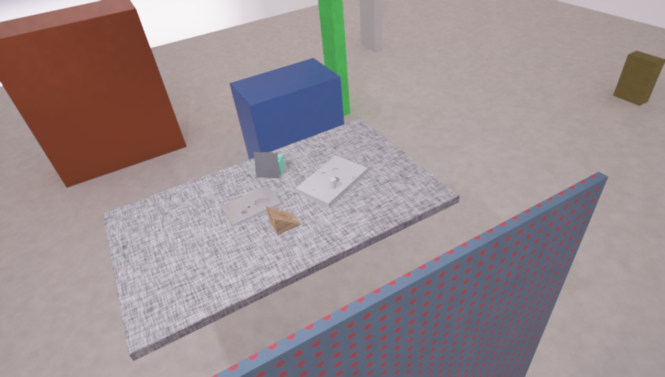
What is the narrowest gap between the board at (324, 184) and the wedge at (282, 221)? 8 centimeters.
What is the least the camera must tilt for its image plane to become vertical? 40 degrees.
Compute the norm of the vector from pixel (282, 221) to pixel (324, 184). 20 centimeters.
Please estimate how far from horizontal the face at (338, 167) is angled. 4 degrees.
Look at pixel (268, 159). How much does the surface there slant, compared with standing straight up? 19 degrees.
